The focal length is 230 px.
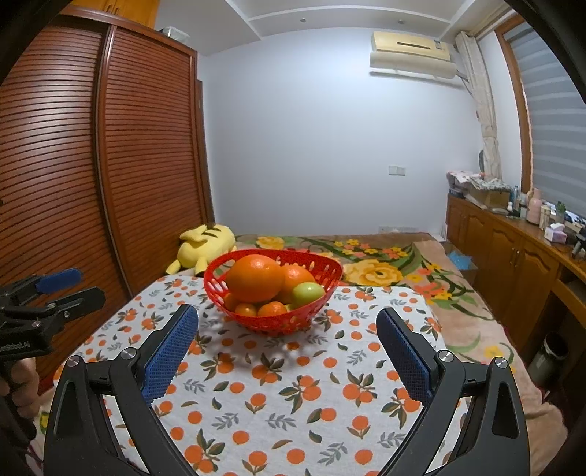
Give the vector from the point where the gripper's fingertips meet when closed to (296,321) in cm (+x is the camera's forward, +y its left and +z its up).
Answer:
(19.1, -1.3, -8.1)

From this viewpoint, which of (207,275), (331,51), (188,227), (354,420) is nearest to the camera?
(354,420)

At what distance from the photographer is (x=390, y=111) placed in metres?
1.743

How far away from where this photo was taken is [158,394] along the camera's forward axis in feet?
0.204

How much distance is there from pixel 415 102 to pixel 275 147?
1519 mm

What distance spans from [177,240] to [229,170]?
53.91 inches

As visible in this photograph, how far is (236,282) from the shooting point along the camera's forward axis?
1.094ft

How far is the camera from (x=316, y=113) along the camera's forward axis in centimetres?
191.3

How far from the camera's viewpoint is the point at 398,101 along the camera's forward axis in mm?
1679

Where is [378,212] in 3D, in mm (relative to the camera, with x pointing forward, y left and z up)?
(2139, -920, 307)

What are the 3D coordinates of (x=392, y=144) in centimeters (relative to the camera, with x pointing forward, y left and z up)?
(186.3, -101.3, 94.7)

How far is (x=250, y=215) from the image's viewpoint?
2.447 m

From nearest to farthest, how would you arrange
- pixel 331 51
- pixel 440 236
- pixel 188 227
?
pixel 188 227, pixel 331 51, pixel 440 236

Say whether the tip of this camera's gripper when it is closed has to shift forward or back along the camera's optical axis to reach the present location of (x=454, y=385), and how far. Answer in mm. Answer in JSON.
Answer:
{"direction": "back", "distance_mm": 82}

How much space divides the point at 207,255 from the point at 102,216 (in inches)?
22.60

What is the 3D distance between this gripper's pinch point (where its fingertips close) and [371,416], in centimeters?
22.8

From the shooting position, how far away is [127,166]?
77.7 centimetres

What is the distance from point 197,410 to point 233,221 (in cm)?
239.3

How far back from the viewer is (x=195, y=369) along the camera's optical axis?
0.974 ft

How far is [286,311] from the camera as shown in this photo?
0.335m

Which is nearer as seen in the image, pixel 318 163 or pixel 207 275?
pixel 207 275

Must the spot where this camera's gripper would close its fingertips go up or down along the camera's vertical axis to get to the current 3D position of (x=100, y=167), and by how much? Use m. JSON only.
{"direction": "up", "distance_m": 0.336}

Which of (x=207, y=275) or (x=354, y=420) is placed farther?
(x=207, y=275)

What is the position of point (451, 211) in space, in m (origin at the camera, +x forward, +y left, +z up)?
(1.825, -1.654, 0.318)

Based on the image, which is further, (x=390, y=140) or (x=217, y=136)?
(x=217, y=136)

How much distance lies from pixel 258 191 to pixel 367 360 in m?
2.195

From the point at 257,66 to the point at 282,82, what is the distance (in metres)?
0.351
